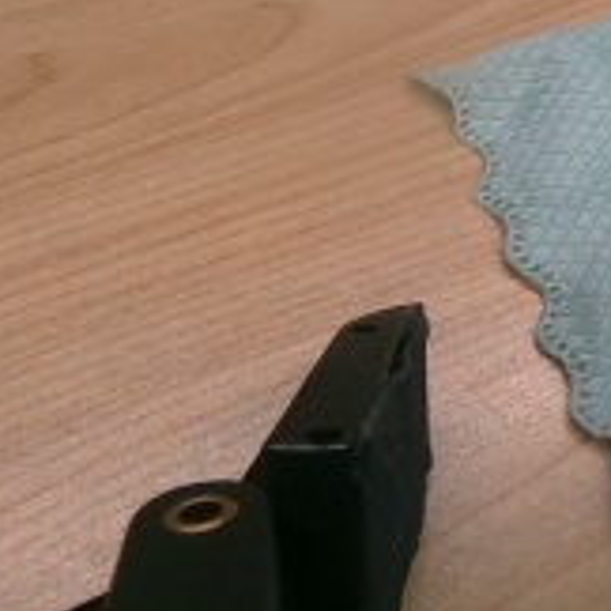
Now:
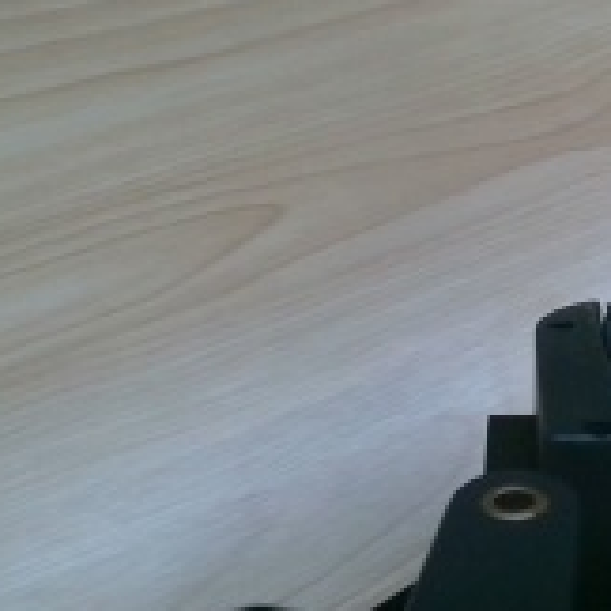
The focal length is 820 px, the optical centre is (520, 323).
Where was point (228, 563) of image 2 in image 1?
[8, 100]
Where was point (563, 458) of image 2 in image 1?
on the gripper
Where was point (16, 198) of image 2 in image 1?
out of view
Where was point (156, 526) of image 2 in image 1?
out of view
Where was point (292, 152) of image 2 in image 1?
out of view
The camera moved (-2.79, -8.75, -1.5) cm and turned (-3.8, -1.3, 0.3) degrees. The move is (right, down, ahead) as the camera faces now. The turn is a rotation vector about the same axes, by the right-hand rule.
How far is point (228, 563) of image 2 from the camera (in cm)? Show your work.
In image 1: (8, 100)
Lens distortion: small
With the camera's turn undone = (8, 100) rotated by (3.8, 1.3, -0.3) degrees = (22, 47)
Shift in y = 47 − 563 = -516 px
Pixels from centre = 47 − 323 = -276 px
Depth = (focal length × move down − pixels from centre × move ahead) ÷ shift = (820 × (-8.75) − (-276) × (-1.5)) ÷ (-516) = (-7175 − 414) ÷ (-516) = -7589 ÷ (-516) = 14.7 cm
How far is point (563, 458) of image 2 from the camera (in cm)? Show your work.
In image 1: it moves with the camera, so can't triangulate
Estimated depth ≈ 8.1 cm
